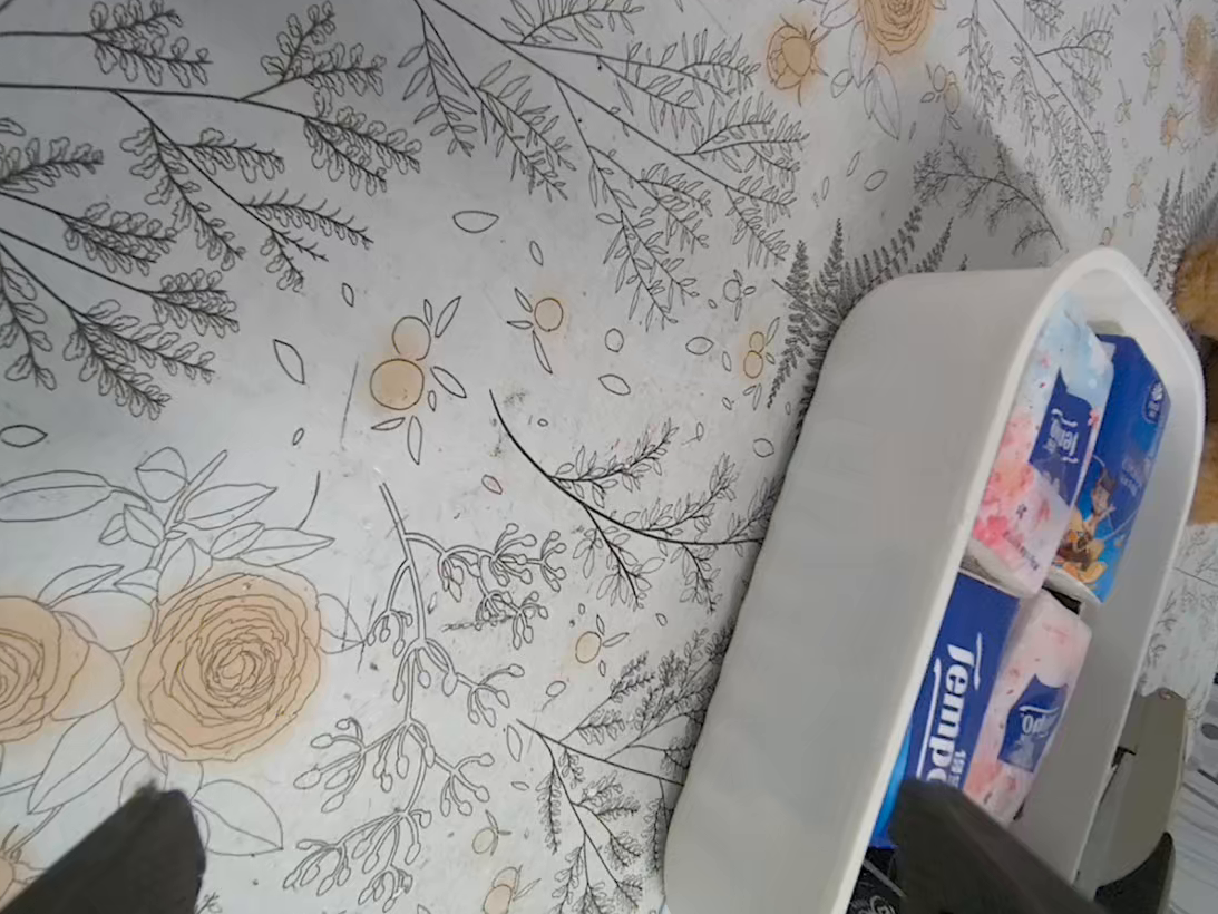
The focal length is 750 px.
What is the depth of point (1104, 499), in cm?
24.4
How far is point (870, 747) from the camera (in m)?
0.19
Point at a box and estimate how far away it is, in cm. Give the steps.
Pixel: (1136, 412)
Endpoints: (1085, 599), (1141, 349)
Size in pixels = √((1141 - 1085)² + (599 - 349)²) = 256 px
Real size ≈ 7.9 cm
Distance = focal length × real size / size in pixels = 750 × 7.9 / 256 = 23.1 cm
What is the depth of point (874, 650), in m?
0.20
